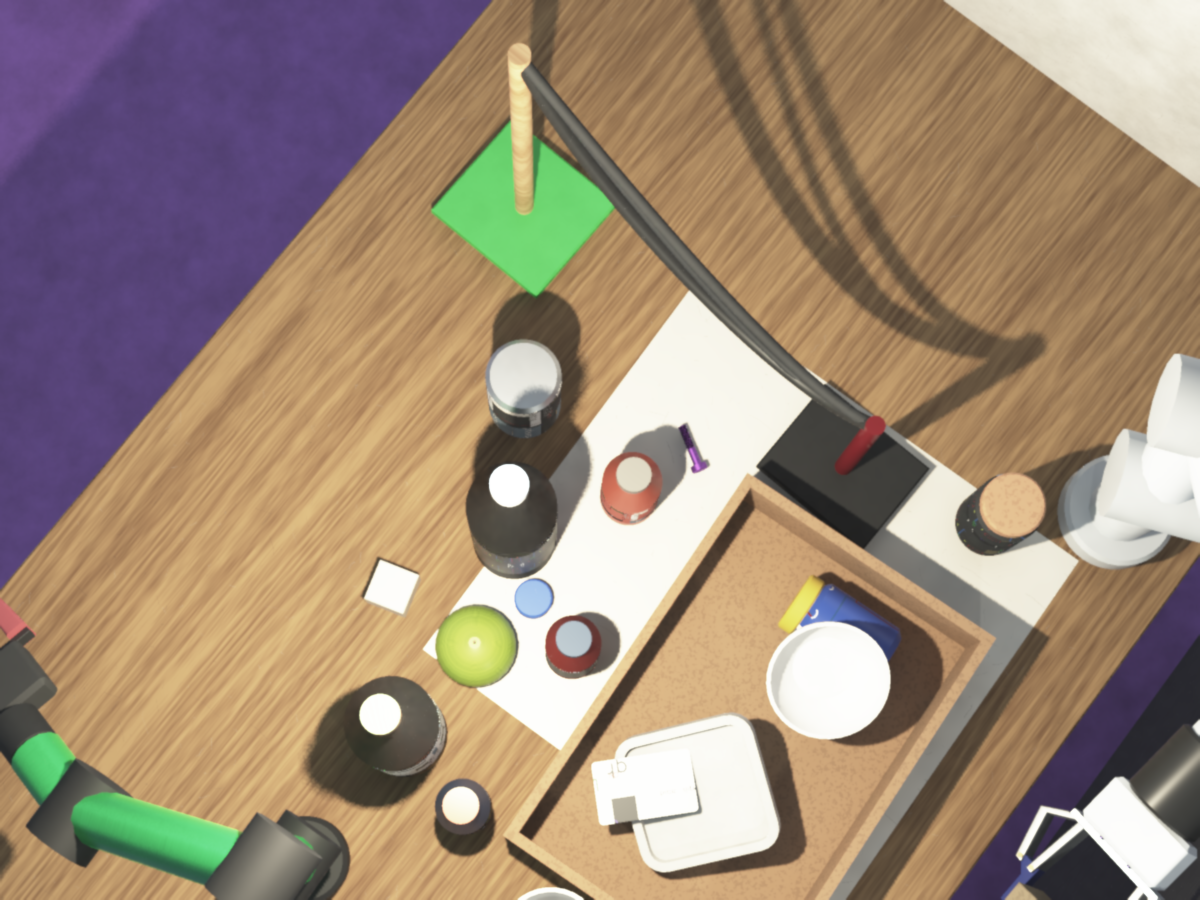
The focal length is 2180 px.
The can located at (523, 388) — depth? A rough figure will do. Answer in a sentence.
Along the camera's viewing axis, the can located at (523, 388) is 1.9 metres out.
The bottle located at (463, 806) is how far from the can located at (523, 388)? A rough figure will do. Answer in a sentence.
Measured point to point, the can located at (523, 388) and the bottle located at (463, 806) are 0.4 metres apart.
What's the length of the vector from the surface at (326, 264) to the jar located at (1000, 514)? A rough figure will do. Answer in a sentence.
The vector from the surface at (326, 264) to the jar located at (1000, 514) has a length of 0.7 metres.
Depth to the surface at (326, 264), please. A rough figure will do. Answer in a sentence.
In camera coordinates, the surface at (326, 264) has a depth of 2.0 metres.
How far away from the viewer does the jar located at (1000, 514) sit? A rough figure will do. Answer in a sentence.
In this image, the depth of the jar located at (1000, 514) is roughly 1.9 metres.
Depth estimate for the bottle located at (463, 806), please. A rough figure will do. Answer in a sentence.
The z-distance from the camera to the bottle located at (463, 806) is 1.8 metres.
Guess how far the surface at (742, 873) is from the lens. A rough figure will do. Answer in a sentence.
In this image, the depth of the surface at (742, 873) is roughly 1.9 metres.
